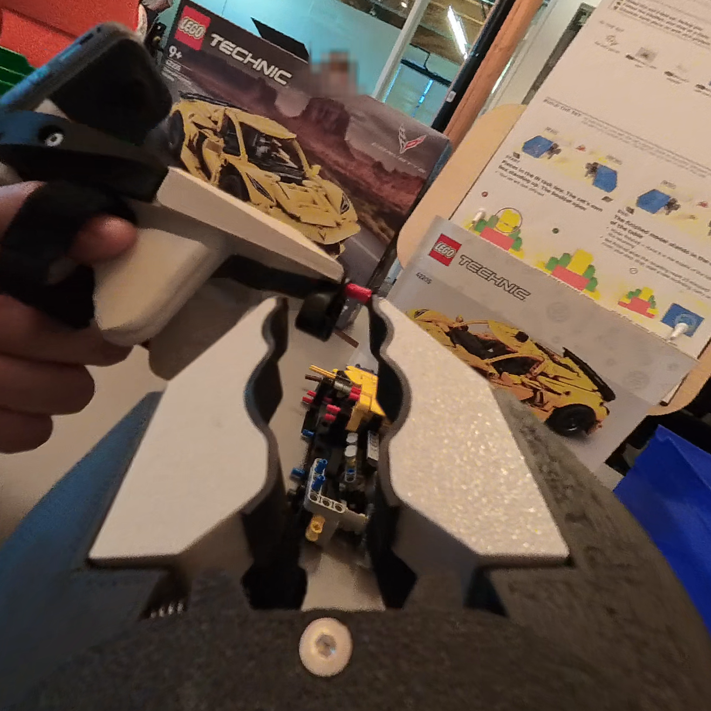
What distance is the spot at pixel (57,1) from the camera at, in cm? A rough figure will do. 59 centimeters
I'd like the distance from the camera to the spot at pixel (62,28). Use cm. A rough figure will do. 62 centimeters
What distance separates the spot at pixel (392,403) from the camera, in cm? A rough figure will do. 11 centimeters
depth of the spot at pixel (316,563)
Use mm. 257 millimeters
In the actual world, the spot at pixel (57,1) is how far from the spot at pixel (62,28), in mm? 35 millimeters
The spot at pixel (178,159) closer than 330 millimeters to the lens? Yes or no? no
